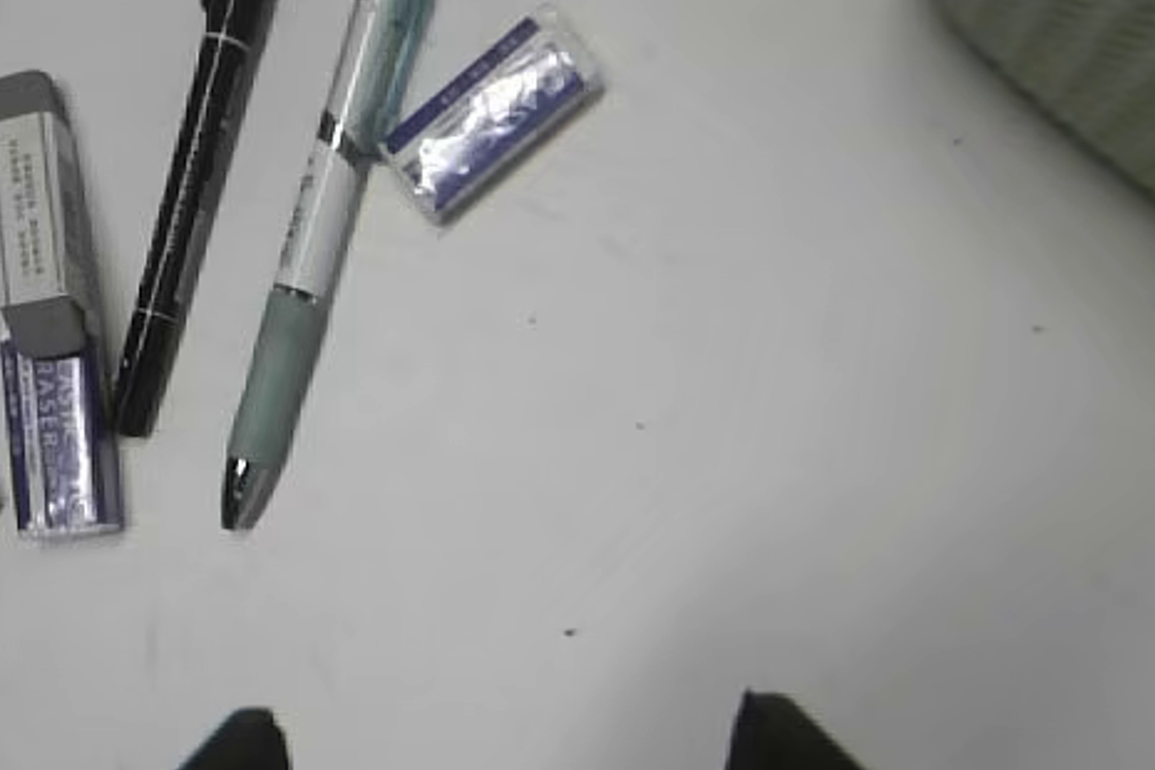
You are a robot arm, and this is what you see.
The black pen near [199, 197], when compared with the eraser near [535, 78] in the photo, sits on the left.
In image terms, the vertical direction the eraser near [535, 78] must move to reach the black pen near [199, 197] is down.
